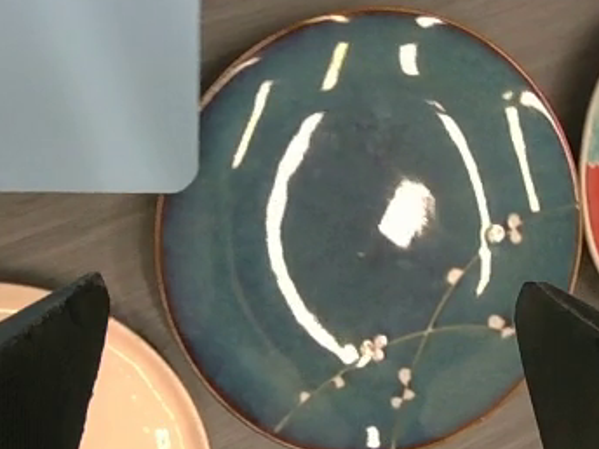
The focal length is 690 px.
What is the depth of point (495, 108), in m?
0.340
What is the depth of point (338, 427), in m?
0.326
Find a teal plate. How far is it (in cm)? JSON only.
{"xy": [383, 192], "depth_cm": 34.4}
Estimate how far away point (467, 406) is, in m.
0.344
